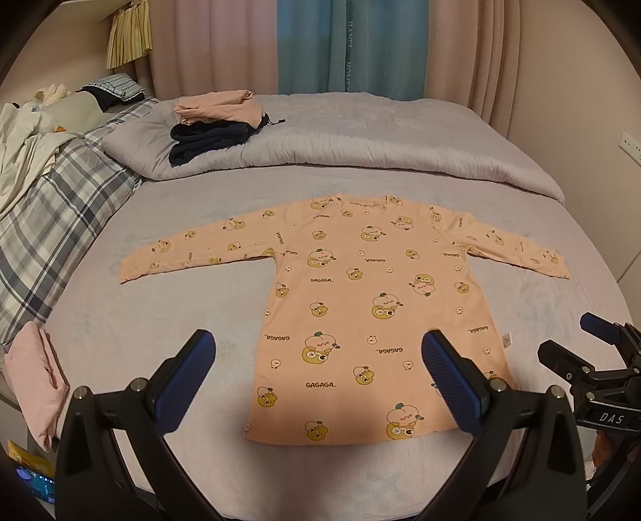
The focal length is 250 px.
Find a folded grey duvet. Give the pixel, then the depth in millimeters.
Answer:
(360, 144), 505 millimeters

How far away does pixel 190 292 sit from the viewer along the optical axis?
29.9cm

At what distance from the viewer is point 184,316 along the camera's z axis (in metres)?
0.273

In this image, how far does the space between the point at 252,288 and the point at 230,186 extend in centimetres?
28.0

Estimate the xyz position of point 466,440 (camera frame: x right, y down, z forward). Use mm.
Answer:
(159, 190, 165)

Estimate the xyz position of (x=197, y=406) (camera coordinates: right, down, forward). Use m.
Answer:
(-0.123, 0.152, 0.198)

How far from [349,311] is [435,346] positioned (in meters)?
0.186

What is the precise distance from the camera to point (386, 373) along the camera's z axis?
0.734ft

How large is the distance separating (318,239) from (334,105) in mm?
650

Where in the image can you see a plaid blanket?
[52,216]

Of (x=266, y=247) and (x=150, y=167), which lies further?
(x=150, y=167)

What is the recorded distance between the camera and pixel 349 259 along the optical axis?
1.097 ft

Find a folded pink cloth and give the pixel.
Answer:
[31, 380]

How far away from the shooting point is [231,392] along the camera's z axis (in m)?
0.212

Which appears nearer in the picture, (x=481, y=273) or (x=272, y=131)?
(x=481, y=273)

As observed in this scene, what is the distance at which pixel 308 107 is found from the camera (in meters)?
0.719

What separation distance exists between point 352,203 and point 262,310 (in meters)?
0.256

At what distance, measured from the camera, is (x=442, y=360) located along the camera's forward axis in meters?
0.085

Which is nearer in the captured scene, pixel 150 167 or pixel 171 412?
pixel 171 412

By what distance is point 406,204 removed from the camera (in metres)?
0.430

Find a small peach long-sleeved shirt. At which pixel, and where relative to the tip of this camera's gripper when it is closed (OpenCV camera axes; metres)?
(360, 313), offset (0.053, 0.027, 0.144)
